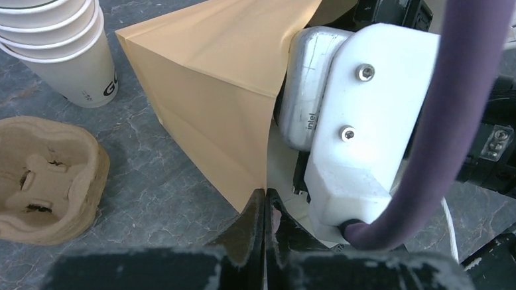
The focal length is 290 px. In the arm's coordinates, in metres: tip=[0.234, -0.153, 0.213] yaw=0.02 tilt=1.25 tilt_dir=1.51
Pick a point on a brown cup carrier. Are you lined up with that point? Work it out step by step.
Brown cup carrier: at (46, 162)
Spot straight below the gripper: (265, 196)
Error right in the image ~ -0.189 m
Error up in the image ~ 0.065 m
Image right, in the arm's axes = (cos(yaw), sin(yaw)) = (cos(0.02), sin(0.02)) = (1.000, 0.020)
Image up, in the arm's axes = (-sin(yaw), cos(yaw)) = (-0.020, 1.000)
Move = error right * image right + error up * image up = -0.189 * (1.000, 0.020) + 0.065 * (-0.020, 1.000) = (-0.190, 0.061) m
Target = tip + move = (0.234, -0.153) + (-0.190, 0.061) = (0.044, -0.092) m
Length of the move = sqrt((-0.190)**2 + 0.061**2) = 0.200 m
Lined up (within 0.02 m)? 0.200 >= 0.02, so no
